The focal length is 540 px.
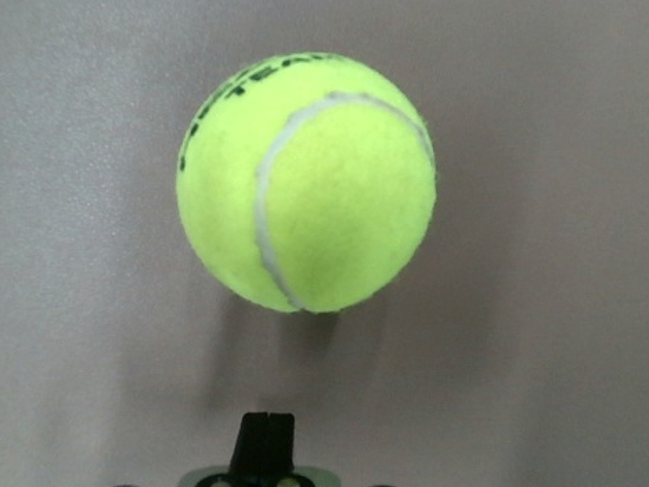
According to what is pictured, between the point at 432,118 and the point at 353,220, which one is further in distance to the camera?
the point at 432,118

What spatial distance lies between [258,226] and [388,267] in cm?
2.9

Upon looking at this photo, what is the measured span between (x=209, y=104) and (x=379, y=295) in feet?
0.289

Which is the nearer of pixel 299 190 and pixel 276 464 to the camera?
pixel 299 190

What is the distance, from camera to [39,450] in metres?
0.160

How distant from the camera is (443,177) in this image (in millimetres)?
170

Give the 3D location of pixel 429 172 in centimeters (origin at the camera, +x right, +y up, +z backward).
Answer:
(2.1, 1.5, -11.1)

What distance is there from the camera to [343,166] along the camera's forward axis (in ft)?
0.320

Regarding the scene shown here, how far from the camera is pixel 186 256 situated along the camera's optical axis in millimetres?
160

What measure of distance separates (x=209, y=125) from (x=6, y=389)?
111 millimetres

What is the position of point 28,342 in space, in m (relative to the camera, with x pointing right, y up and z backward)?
(-0.088, -0.029, -0.154)

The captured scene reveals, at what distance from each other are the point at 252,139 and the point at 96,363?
0.100 metres

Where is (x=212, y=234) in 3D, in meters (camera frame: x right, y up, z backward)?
(-0.022, 0.002, -0.104)

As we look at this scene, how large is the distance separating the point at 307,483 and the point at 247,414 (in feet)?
0.149

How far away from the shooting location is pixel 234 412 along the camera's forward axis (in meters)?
0.169

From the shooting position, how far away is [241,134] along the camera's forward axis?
3.87 inches

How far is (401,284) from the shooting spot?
174mm

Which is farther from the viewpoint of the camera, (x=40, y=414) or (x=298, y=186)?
(x=40, y=414)

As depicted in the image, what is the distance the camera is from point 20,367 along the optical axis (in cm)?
15.5

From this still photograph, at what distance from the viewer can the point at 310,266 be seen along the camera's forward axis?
10.3 cm

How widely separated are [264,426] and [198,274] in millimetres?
48
